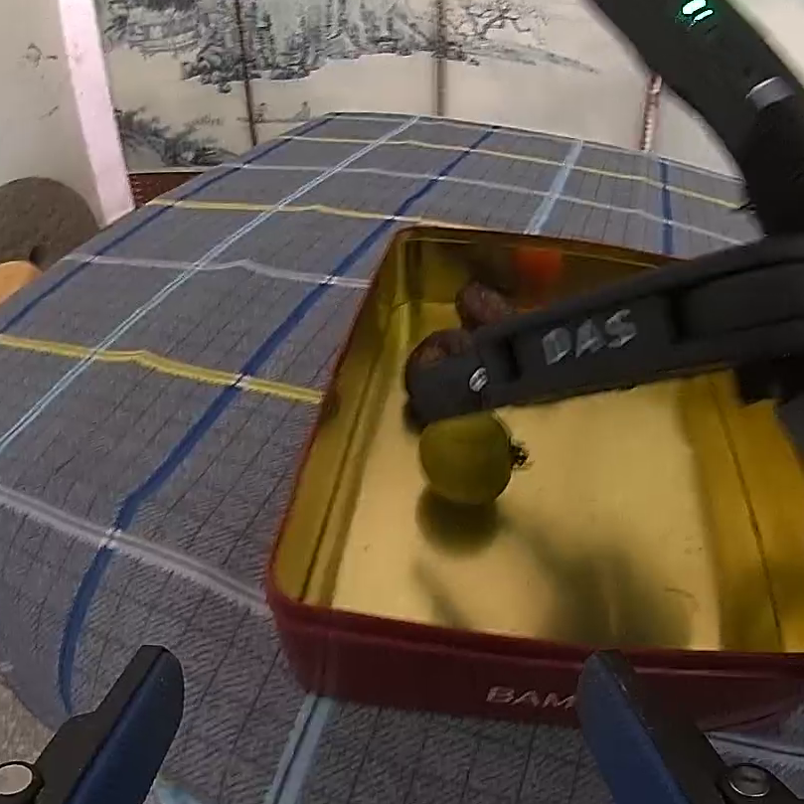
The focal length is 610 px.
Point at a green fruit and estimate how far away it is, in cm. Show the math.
Pixel: (471, 455)
Edge pixels: (424, 470), (521, 451)
Size in pixels = sqrt((521 - 424)^2 + (470 - 451)^2) = 99 px
True size: about 3.8 cm
Distance from the camera = focal length * true size / size in pixels = 610 * 3.8 / 99 = 23.4 cm
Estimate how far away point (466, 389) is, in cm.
18.9
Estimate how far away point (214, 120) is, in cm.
135.5
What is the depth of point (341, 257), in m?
0.391
